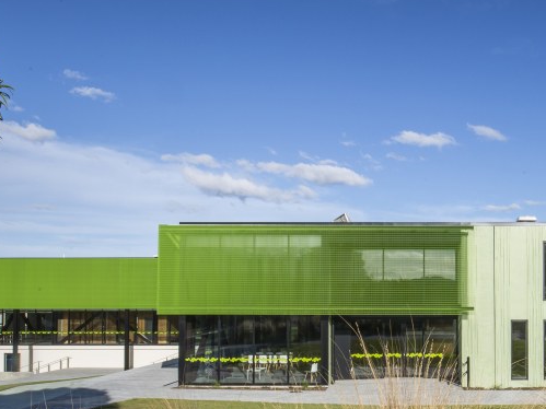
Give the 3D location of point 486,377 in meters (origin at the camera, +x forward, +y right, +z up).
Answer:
(22.66, 6.47, -5.28)

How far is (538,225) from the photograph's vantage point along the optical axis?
73.4 ft

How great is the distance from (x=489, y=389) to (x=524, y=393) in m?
1.32

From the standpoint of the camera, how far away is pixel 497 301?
2263cm

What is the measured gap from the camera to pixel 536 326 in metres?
22.4

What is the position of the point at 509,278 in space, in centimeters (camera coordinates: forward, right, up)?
(2257, 720, -228)

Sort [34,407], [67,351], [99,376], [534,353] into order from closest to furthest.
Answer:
[34,407]
[534,353]
[99,376]
[67,351]

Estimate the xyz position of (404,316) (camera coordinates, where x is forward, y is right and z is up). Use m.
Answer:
(24.86, 4.33, -3.67)

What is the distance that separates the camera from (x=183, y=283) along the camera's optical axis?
79.0 feet

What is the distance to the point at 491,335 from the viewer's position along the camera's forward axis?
74.2ft

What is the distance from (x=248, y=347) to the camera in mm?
24269

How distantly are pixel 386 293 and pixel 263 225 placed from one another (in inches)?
167

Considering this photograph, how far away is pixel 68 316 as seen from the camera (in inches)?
1407

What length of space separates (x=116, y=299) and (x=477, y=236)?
16.1 meters

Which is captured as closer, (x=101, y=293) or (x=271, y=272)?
(x=271, y=272)

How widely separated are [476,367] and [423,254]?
3793 millimetres

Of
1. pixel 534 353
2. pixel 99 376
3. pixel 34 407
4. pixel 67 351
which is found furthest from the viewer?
pixel 67 351

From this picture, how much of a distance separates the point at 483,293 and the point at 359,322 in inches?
182

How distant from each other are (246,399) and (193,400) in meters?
1.56

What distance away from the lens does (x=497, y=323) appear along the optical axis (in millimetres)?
22618

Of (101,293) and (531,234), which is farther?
(101,293)

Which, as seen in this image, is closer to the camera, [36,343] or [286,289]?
[286,289]

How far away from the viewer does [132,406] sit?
1935cm
